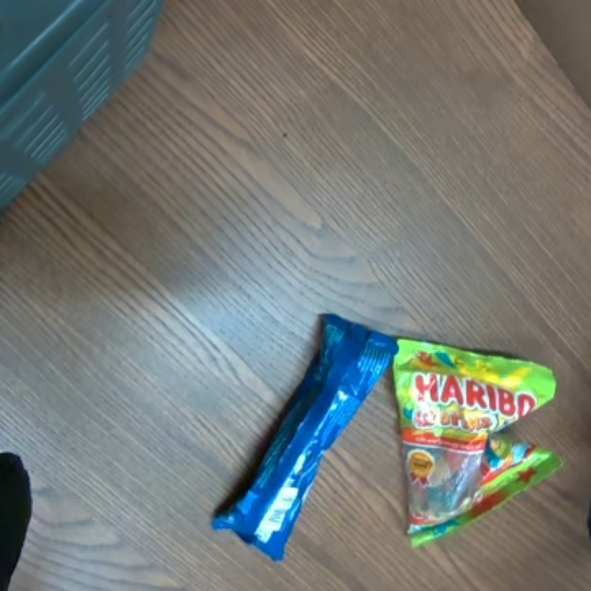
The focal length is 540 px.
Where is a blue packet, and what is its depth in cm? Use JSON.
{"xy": [357, 352], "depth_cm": 38.9}
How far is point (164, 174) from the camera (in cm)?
38.8
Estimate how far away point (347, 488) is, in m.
0.45
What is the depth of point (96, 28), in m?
0.22
